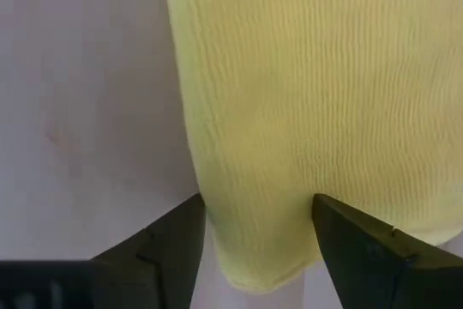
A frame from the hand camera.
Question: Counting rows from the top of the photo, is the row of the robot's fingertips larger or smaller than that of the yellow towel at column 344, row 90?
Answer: larger

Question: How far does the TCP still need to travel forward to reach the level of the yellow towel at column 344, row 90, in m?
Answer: around 0.006 m

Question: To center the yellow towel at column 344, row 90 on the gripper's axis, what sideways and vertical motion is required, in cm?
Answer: 2.9 cm right, then 4.3 cm up

